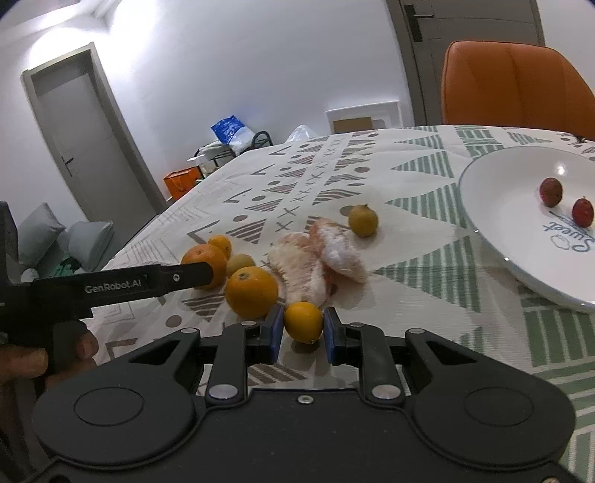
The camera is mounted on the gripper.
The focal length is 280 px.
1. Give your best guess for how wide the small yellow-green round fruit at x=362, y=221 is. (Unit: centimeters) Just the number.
2.5
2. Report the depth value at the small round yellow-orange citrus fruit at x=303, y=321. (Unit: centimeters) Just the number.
12.1
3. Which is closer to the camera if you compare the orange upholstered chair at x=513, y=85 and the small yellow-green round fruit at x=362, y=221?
small yellow-green round fruit
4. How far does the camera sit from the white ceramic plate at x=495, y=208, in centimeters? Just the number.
18.3
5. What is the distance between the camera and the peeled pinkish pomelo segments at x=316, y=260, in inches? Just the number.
7.7
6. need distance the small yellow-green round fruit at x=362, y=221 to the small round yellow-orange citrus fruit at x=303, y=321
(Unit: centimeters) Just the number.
12.0
